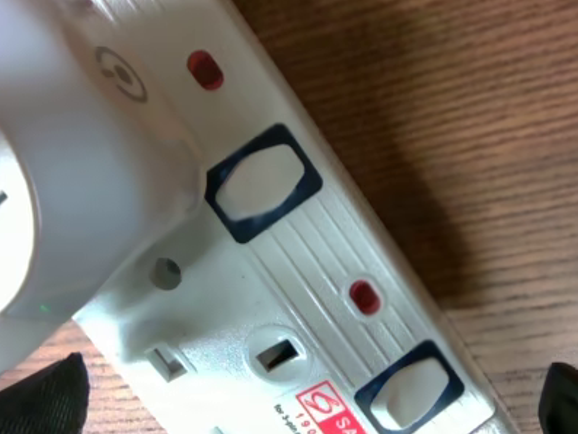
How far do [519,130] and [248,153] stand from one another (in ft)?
0.192

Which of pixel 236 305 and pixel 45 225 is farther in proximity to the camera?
pixel 236 305

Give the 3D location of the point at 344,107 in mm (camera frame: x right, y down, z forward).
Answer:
(13, -25, 105)

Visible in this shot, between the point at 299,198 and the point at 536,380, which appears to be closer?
the point at 299,198

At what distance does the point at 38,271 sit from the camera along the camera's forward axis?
64mm

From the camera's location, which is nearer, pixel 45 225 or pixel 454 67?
pixel 45 225

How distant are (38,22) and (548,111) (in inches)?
3.70

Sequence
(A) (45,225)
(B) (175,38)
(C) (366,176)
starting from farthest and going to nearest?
(C) (366,176), (B) (175,38), (A) (45,225)

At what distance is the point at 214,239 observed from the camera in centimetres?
9.4

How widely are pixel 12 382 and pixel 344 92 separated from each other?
12.8cm

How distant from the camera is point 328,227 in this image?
0.307ft

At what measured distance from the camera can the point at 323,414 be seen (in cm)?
10.2

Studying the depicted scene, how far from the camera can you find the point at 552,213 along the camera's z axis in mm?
103

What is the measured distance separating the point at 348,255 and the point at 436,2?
55 mm

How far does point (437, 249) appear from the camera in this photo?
0.110 meters

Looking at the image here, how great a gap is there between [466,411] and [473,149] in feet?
0.186

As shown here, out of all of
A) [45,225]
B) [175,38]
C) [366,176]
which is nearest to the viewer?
[45,225]

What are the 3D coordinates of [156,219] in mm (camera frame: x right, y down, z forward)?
(-19, 0, 71)

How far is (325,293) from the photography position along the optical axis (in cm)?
9.6

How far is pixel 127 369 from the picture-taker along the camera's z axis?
106 mm

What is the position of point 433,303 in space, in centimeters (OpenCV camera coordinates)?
(3.5, 2.1, 11.3)

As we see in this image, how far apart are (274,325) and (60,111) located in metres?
0.057

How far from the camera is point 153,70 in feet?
0.289
